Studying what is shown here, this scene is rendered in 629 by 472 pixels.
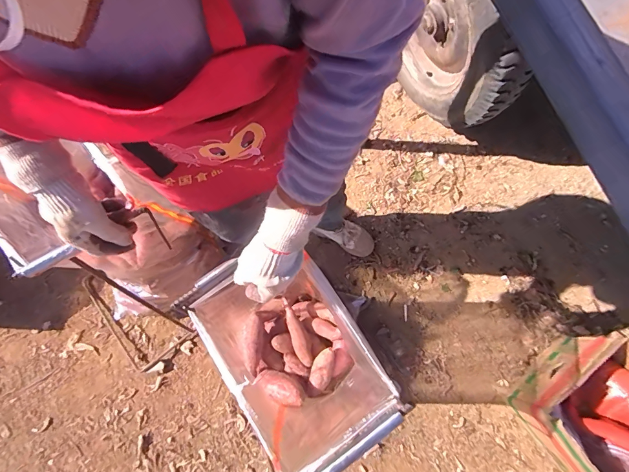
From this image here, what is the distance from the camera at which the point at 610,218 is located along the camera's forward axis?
119.2 cm

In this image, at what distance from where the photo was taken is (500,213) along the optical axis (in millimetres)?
1231

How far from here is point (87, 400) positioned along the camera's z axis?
109.5cm

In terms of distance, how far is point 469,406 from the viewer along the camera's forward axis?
1071 mm

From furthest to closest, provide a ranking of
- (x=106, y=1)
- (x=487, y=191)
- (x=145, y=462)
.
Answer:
(x=487, y=191) → (x=145, y=462) → (x=106, y=1)

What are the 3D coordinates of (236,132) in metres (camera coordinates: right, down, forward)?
(-0.093, -0.123, 0.432)

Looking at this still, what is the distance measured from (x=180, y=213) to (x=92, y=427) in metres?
0.75

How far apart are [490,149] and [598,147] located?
120.0 cm

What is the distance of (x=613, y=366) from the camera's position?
0.95 m

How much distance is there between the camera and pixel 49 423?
1.08m

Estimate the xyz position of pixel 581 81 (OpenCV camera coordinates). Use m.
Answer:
(0.234, -0.136, 0.316)

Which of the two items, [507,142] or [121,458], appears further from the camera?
[507,142]

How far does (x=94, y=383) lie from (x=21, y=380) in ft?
0.78

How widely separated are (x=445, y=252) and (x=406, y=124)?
0.50 metres

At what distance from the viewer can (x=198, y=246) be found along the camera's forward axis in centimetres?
98.8

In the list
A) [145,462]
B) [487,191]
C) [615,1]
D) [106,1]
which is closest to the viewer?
[106,1]

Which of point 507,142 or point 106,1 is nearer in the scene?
point 106,1

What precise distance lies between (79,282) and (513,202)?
58.49 inches

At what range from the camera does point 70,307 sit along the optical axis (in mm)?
1178

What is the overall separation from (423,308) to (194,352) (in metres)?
0.73

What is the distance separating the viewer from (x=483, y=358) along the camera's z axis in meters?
1.10

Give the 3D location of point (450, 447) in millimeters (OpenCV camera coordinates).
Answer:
(393, 612, 1044)
